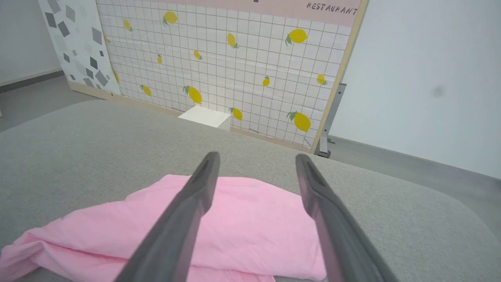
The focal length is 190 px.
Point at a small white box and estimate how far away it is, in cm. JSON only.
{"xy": [208, 116], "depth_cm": 101.3}
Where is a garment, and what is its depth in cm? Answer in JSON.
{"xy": [258, 244], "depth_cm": 23.8}
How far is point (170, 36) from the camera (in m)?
0.931
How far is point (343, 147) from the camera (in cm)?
112.2
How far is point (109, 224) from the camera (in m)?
0.218
